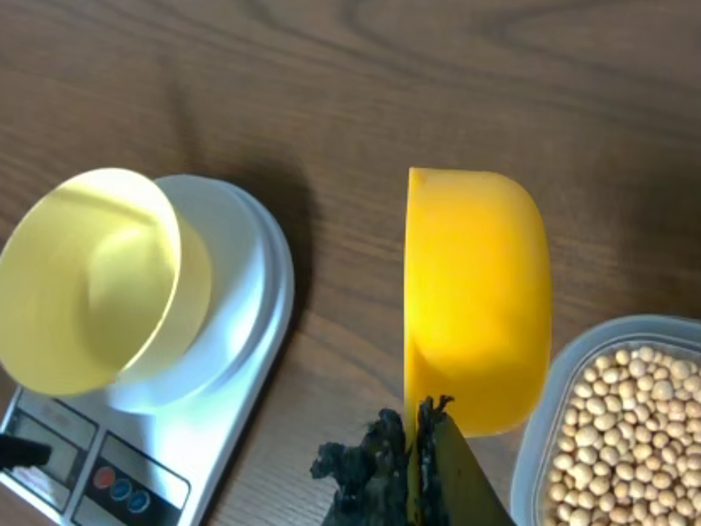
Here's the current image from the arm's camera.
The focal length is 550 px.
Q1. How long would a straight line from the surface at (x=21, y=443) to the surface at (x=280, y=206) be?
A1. It comes to 19.0 cm.

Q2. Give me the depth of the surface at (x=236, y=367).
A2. About 30.5 cm from the camera.

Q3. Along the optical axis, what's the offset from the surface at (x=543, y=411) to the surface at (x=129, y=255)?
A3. by 13.2 cm

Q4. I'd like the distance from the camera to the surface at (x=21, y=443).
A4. It's 29.2 cm away.

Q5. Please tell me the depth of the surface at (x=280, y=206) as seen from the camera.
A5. Roughly 36.0 cm.

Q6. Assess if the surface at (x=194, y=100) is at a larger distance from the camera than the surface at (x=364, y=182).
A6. yes

